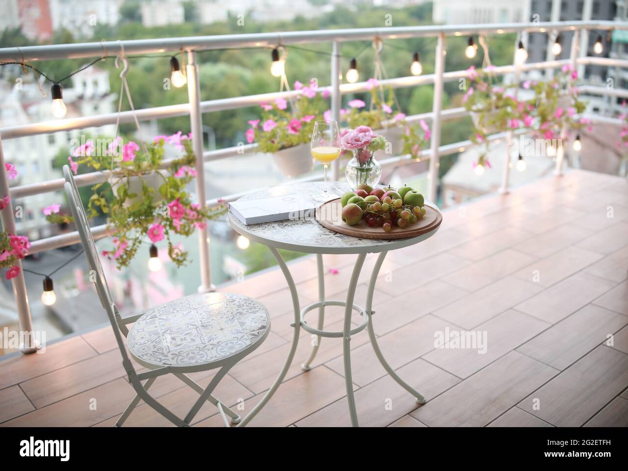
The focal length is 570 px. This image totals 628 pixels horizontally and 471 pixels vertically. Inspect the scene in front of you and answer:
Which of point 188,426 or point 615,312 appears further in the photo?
point 615,312

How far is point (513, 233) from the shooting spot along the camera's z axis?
365 cm

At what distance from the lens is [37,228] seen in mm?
17174

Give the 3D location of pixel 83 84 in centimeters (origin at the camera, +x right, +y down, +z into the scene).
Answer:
(-609, -400, 1520)

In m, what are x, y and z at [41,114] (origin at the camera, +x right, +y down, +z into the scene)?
(-7.44, -3.30, 15.69)

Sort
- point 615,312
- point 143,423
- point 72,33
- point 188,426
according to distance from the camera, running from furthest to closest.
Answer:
1. point 72,33
2. point 615,312
3. point 143,423
4. point 188,426

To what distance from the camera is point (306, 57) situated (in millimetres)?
17048

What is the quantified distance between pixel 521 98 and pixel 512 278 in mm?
1714

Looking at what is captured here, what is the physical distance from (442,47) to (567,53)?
200 centimetres

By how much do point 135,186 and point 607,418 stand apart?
6.59ft

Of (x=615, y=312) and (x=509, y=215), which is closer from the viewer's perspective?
(x=615, y=312)

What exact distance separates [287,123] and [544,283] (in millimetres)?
1571

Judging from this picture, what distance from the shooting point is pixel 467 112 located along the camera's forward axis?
3912 millimetres

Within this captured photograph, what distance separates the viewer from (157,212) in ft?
8.29

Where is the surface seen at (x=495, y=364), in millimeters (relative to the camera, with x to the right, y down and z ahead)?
(732, 519, 2311)

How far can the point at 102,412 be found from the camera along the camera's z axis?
205 centimetres

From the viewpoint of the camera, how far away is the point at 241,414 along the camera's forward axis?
2032mm

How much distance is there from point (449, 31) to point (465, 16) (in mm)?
13507

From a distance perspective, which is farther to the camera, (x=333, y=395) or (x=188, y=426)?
(x=333, y=395)

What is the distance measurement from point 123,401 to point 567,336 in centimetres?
186

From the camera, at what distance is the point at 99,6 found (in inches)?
661

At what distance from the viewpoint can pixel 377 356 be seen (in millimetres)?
2117

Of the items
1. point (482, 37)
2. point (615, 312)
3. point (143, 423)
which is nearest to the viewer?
point (143, 423)
